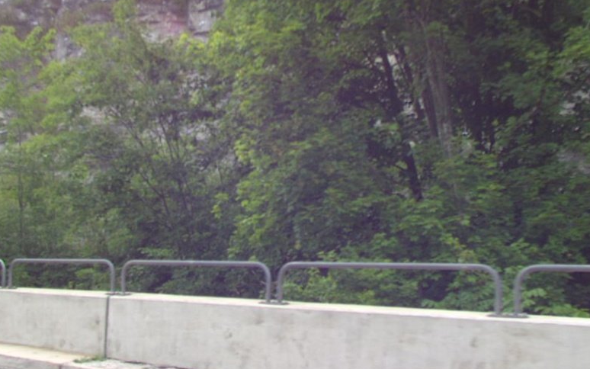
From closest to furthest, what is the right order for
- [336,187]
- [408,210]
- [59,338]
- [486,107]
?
[59,338] < [336,187] < [408,210] < [486,107]

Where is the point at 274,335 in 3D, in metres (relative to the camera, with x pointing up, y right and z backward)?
(-1.38, -0.20, -7.07)

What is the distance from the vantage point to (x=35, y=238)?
1141 inches

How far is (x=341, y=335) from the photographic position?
6675 mm

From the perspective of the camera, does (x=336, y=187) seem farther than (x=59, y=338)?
Yes

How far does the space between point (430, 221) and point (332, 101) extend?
3.18 meters

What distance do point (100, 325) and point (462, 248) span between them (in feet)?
22.4

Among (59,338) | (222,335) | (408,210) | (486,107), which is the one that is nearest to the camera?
(222,335)

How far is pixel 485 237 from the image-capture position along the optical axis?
13.5m

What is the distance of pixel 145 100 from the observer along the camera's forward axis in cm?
1967

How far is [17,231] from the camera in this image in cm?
2880

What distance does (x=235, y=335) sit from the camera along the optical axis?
290 inches

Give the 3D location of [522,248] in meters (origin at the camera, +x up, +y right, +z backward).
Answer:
(-1.01, 3.59, -12.33)

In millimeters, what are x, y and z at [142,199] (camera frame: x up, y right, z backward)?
(-463, -4719, -23203)

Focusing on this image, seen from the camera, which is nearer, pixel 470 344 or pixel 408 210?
pixel 470 344

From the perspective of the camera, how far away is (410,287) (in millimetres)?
11621

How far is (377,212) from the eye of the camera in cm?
1372

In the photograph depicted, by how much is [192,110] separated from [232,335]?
1250 centimetres

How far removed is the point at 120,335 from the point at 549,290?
7495 mm

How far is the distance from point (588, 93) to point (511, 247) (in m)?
6.33

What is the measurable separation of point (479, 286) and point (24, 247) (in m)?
20.5

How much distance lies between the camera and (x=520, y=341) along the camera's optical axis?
5739mm
